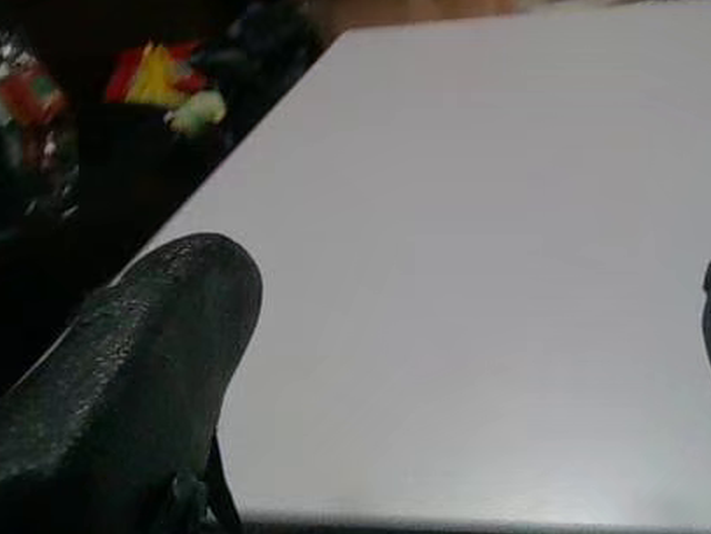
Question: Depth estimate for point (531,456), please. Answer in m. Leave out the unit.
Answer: 0.259

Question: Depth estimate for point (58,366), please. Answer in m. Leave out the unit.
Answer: 0.069

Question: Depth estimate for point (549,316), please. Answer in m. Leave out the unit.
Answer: 0.322

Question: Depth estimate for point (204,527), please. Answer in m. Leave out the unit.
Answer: 0.082

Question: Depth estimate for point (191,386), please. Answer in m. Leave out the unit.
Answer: 0.081

